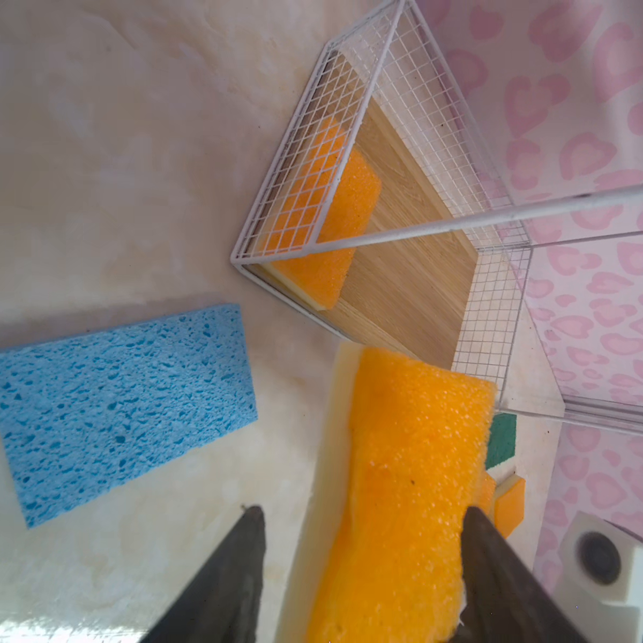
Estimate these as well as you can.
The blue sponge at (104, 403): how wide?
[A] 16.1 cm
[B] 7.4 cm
B
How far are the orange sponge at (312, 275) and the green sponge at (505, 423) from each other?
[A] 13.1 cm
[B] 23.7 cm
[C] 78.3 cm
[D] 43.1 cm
D
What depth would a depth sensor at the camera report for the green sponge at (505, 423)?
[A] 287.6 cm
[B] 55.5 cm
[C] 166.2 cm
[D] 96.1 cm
B
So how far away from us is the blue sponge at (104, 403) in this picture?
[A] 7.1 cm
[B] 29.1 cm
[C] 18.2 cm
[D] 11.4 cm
C
